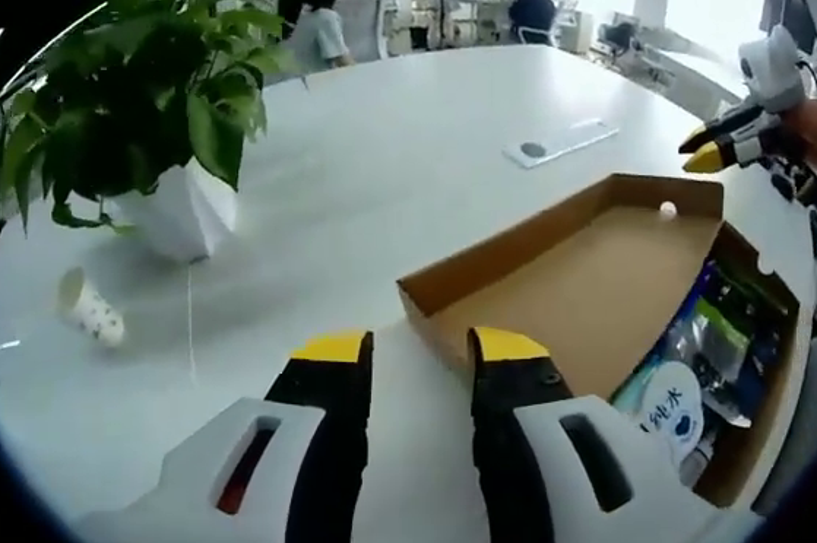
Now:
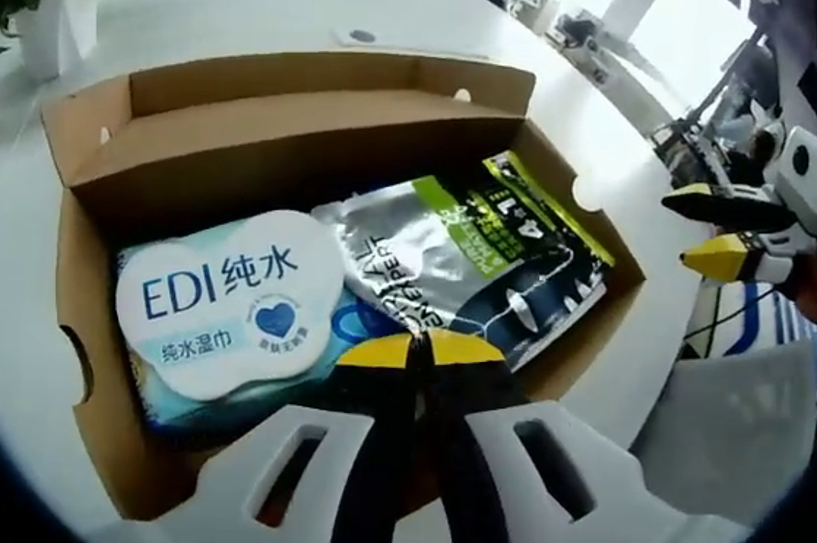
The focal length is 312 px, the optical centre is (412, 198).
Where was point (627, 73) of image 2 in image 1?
[680, 65]
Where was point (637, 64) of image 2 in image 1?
[684, 50]
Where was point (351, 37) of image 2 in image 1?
[526, 154]
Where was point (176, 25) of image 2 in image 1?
[335, 175]
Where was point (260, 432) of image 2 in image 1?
on the gripper
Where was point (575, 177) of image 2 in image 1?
[757, 254]
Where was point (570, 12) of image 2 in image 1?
[606, 20]
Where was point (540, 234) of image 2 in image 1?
[753, 309]
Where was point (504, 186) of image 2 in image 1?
[724, 282]
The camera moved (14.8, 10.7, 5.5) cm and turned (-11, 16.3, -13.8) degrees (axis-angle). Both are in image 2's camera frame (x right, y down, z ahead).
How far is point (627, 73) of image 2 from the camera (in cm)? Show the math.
Same point in image 1: (680, 65)
Lens distortion: too large to triangulate
Depth ~ 178.2 cm
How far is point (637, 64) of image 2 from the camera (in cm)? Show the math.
Same point in image 1: (684, 50)
Lens distortion: too large to triangulate
Depth ~ 338.0 cm
